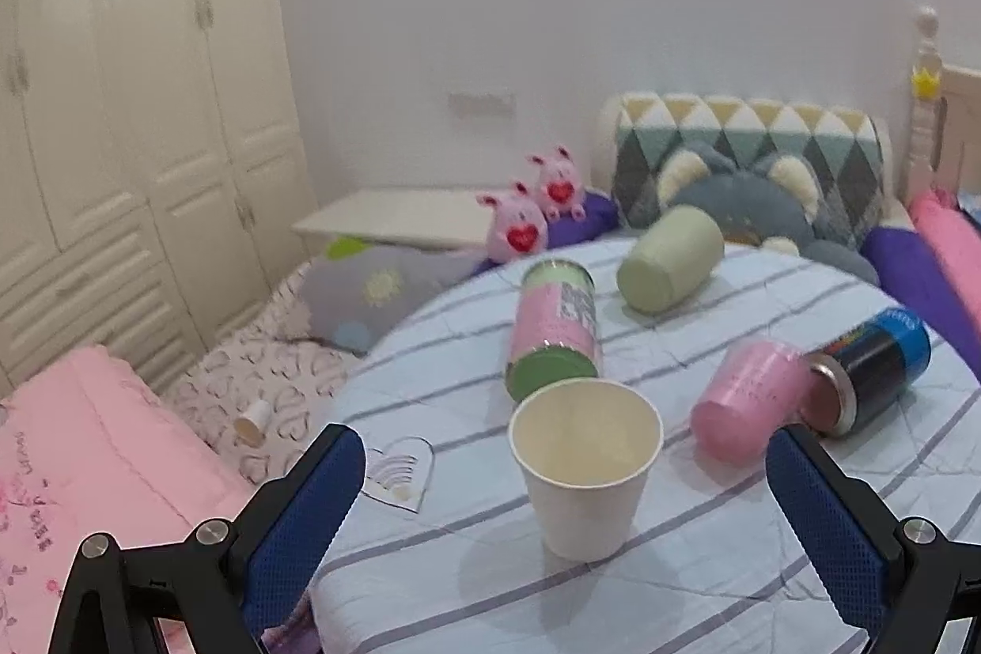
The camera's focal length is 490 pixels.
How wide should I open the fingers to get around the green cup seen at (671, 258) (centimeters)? 7.8 centimeters wide.
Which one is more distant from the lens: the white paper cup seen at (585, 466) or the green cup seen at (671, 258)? The green cup is deeper.
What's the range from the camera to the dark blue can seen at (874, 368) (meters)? The dark blue can seen at (874, 368) sits about 0.278 meters away.
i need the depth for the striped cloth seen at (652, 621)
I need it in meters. Its depth is about 0.204 meters.
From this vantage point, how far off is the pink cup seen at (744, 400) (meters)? About 0.276 meters.
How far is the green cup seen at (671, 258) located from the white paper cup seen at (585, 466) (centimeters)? About 24.4 centimeters.
